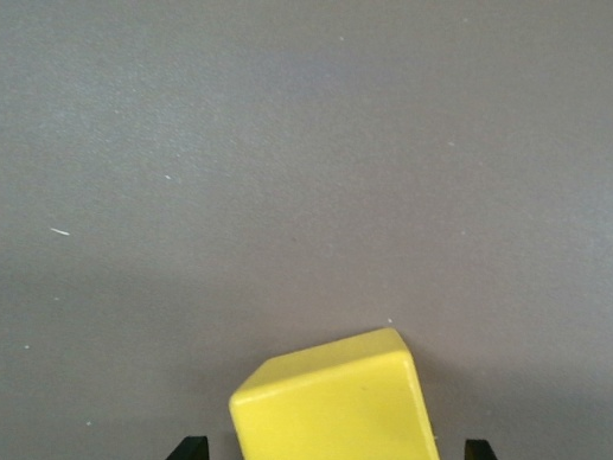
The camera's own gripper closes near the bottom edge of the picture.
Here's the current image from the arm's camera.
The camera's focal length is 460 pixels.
Q: Move the end effector until it points at the yellow block at (330, 417) — how far in each direction, sideways and vertical? Use inches. Format: JSON Count right and up as positive.
A: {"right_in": 0.0, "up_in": 1.2}
